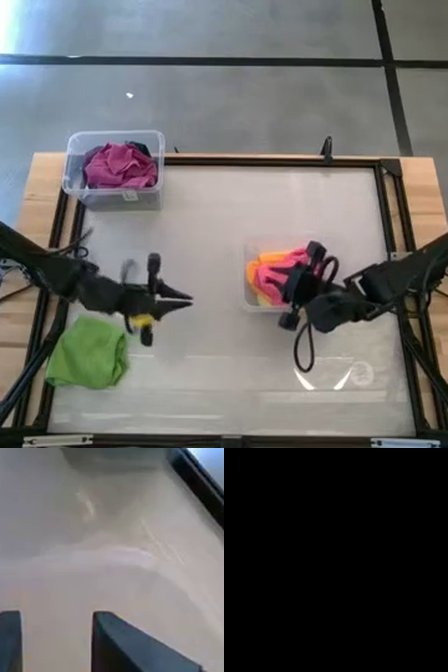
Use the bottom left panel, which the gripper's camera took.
Can you tell how far pixel (145, 562) is from the camera, in cm? 47.4 cm.
Give the depth of pixel (181, 450) relative to the camera. [cm] 59.7 cm.
what is distance of pixel (136, 541) to the camera
[cm] 48.9 cm.
Is pixel (109, 598) further away from the camera than pixel (77, 668)? Yes.
how far between pixel (145, 562) and pixel (136, 541)
[cm] 2.6 cm.
